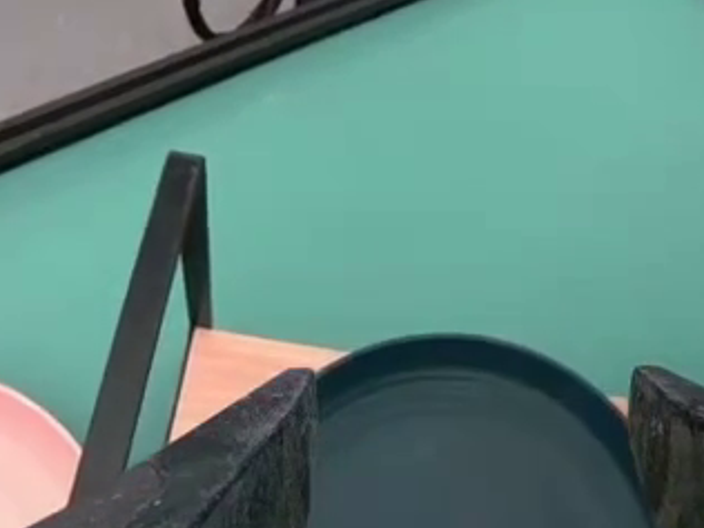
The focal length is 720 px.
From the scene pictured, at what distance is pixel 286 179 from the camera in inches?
17.27

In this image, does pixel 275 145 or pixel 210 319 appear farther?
pixel 275 145

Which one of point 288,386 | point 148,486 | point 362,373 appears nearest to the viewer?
point 148,486

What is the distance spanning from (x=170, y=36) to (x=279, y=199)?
1310 millimetres

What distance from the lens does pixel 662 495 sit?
0.095 meters

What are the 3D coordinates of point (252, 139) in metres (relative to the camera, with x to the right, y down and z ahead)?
(-0.059, -0.076, 0.449)

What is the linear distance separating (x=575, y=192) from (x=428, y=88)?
123 millimetres

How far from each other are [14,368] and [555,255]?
12.13 inches

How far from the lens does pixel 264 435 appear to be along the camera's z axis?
8.1 cm

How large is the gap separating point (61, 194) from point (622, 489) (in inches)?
12.69

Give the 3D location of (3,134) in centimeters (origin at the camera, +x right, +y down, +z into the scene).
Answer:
(-18.3, -6.8, 40.0)

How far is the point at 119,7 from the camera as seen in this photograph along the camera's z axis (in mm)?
1626

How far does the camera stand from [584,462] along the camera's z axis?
30.9 centimetres

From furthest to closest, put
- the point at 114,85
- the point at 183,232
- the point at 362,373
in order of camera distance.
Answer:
the point at 114,85 → the point at 362,373 → the point at 183,232

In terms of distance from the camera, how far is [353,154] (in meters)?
0.458

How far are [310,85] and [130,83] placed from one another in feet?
0.366

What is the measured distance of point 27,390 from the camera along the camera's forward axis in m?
0.353

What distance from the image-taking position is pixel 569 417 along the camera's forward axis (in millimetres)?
315

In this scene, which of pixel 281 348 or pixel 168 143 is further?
pixel 168 143

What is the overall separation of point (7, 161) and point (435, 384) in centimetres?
25.7

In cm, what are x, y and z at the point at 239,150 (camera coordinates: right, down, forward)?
(-6.6, -6.8, 44.3)

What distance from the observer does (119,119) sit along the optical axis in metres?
0.429

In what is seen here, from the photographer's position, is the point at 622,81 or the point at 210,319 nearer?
the point at 210,319
